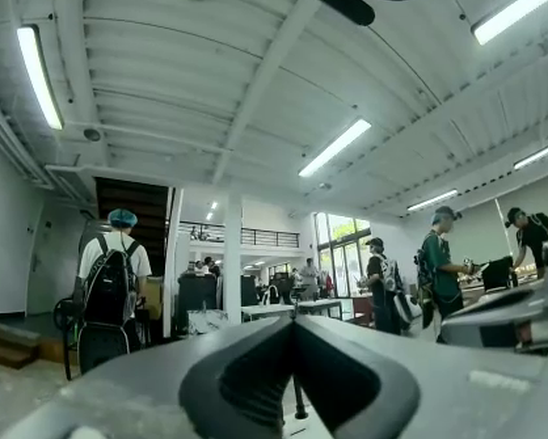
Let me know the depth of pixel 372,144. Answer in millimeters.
The distance between the lens and pixel 372,144 is 2426 millimeters.
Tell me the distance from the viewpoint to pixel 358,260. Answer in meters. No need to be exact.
The camera sees pixel 358,260 at a depth of 4.57 meters.
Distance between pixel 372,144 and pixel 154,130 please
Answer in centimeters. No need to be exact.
The real-world distance between pixel 372,144 and pixel 154,130 is approximately 281 centimeters.
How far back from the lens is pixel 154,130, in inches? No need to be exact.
The distance between the lens and pixel 154,130 is 81 inches.
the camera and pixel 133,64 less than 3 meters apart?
Yes.
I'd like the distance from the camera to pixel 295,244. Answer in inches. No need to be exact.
Measured from the camera, pixel 295,244 is 208 inches away.
